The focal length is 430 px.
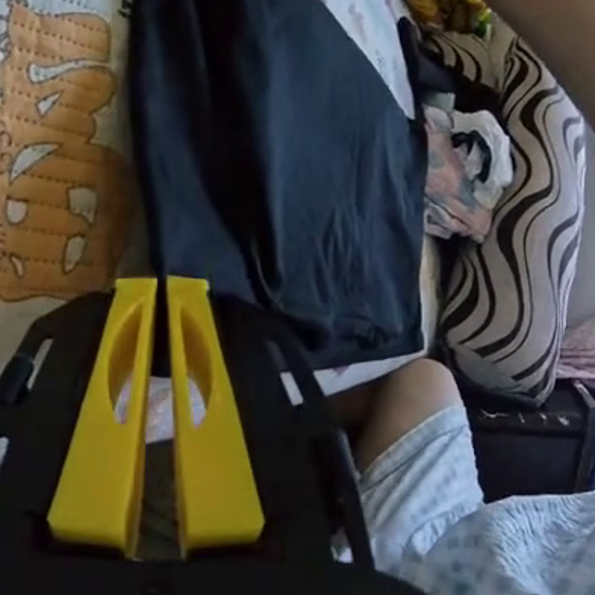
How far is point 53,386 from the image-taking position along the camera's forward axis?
0.246ft

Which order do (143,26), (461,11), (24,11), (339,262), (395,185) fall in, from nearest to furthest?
(24,11) < (143,26) < (339,262) < (395,185) < (461,11)

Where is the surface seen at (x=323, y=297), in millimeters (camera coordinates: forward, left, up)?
(421, -26, 0)

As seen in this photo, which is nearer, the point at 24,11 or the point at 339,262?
the point at 24,11

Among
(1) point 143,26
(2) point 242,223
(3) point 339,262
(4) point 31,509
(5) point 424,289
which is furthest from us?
(5) point 424,289

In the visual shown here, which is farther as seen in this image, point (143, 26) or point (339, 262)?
point (339, 262)

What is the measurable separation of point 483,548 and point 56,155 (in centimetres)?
46.1

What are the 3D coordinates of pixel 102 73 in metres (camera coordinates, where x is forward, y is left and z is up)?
(0.200, 0.104, 0.128)

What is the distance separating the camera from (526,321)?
0.876 metres

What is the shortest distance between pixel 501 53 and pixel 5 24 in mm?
1504

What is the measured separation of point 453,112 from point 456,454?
0.732m

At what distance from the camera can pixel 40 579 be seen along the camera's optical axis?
0.141ft

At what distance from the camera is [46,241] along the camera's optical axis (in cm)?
17.3

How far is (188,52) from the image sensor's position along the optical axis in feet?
0.796

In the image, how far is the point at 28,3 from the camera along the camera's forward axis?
15.6 cm

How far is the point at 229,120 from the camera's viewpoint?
0.279 meters

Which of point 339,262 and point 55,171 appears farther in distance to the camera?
point 339,262

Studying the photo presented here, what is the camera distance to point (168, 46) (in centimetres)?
23.3

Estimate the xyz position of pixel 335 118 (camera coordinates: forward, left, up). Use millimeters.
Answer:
(437, -48, 187)

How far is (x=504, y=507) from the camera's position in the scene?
393mm

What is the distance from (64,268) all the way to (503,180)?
938 mm

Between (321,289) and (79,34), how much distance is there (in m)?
0.305

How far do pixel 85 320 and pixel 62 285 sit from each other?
0.108 meters
